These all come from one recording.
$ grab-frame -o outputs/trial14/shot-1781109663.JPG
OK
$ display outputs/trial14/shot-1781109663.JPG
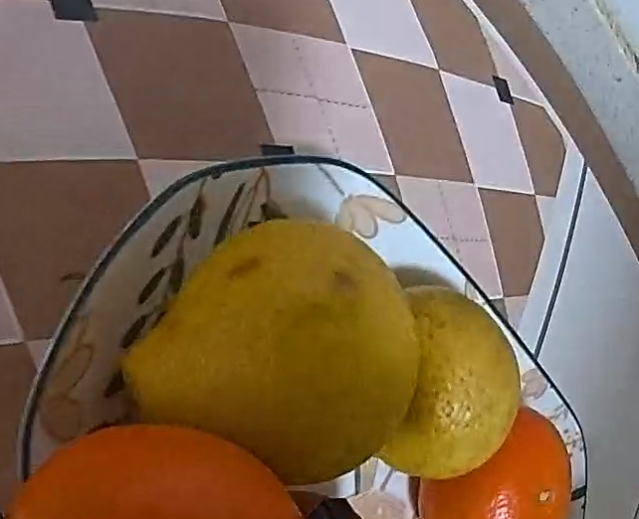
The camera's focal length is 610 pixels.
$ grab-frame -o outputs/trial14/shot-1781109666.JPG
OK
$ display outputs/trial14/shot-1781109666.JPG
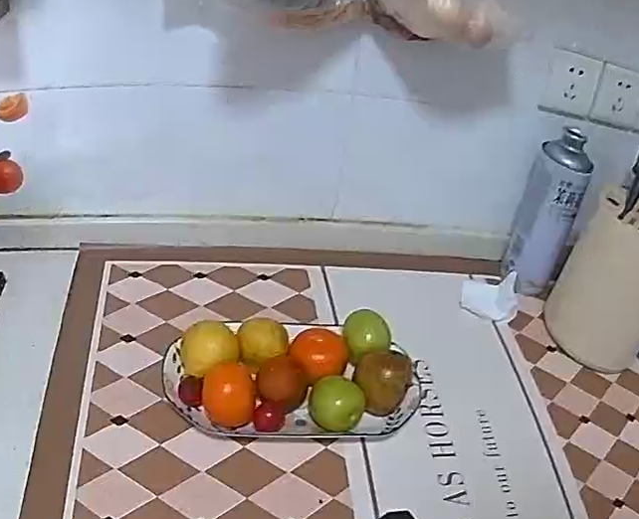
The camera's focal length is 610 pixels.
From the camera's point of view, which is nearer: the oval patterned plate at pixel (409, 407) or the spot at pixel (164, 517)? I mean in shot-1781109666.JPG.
The spot at pixel (164, 517).
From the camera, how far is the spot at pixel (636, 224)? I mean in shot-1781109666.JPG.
70.0cm.
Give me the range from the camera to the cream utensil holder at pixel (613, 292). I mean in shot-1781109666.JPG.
71.5cm.
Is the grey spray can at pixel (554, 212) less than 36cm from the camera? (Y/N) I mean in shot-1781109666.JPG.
N.
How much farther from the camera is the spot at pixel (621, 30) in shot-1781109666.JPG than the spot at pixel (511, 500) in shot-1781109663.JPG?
54.7cm.
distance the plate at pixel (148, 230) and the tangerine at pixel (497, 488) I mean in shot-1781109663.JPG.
13.9cm.
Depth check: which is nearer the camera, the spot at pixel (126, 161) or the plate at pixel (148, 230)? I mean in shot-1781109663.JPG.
The plate at pixel (148, 230).
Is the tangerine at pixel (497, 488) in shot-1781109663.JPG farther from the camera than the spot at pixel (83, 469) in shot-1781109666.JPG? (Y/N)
N.
